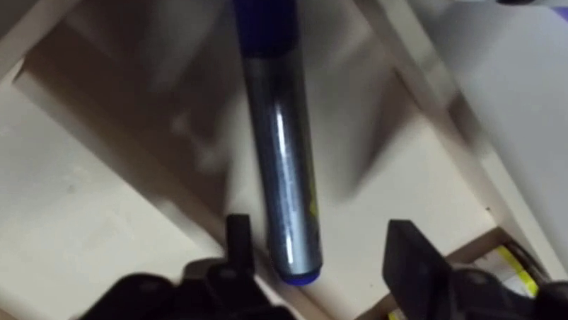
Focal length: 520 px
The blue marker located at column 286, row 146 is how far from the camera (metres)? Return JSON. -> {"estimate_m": 0.165}
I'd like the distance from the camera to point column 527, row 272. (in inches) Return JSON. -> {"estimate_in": 8.4}
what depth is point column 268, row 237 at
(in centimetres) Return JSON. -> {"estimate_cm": 18.6}
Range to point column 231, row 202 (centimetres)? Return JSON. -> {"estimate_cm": 18.7}
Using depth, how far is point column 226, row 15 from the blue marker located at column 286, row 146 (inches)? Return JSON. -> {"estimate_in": 1.7}
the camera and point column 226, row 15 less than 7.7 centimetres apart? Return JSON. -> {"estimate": false}
